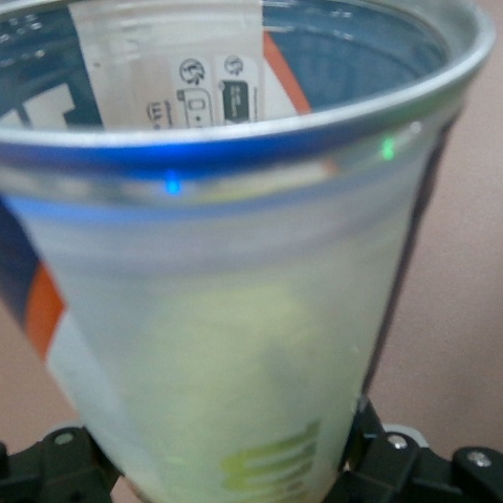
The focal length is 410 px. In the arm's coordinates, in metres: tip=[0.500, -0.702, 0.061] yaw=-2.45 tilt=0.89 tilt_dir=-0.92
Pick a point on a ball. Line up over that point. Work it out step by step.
Ball: at (244, 355)
Going straight down, the gripper lands at: (243, 461)
Gap right in the image: about 0.003 m
Gap up in the image: about -0.031 m (as if seen from straight overhead; perspective puts the point's pixel above the landing spot)
Image right, in the arm's axes = (cos(yaw), sin(yaw)) = (cos(-2.45), sin(-2.45)) = (-0.770, -0.638)
Image up, in the arm's axes = (-sin(yaw), cos(yaw)) = (0.638, -0.770)
Move = gap right * image right + gap up * image up = 0.003 * (-0.770, -0.638) + (-0.031) * (0.638, -0.770) = (-0.022, 0.022) m
New position = tip + move = (0.500, -0.702) + (-0.022, 0.022) = (0.478, -0.680) m
Distance to move = sqrt((-0.022)^2 + 0.022^2) = 0.031 m
Already lined up (within 0.02 m)? 0.031 >= 0.02, so no
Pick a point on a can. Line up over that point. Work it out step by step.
Can: at (223, 210)
Going straight down, the gripper lands at: (243, 461)
Gap right in the image: about -0.002 m
Gap up in the image: about -0.019 m (as if seen from straight overhead; perspective puts the point's pixel above the landing spot)
Image right, in the arm's axes = (cos(yaw), sin(yaw)) = (cos(-2.45), sin(-2.45)) = (-0.770, -0.638)
Image up, in the arm's axes = (-sin(yaw), cos(yaw)) = (0.638, -0.770)
Move = gap right * image right + gap up * image up = -0.002 * (-0.770, -0.638) + (-0.019) * (0.638, -0.770) = (-0.011, 0.016) m
New position = tip + move = (0.500, -0.702) + (-0.011, 0.016) = (0.489, -0.686) m
Distance to move = sqrt((-0.011)^2 + 0.016^2) = 0.019 m
Already lined up (within 0.02 m)? 0.019 < 0.02, so yes
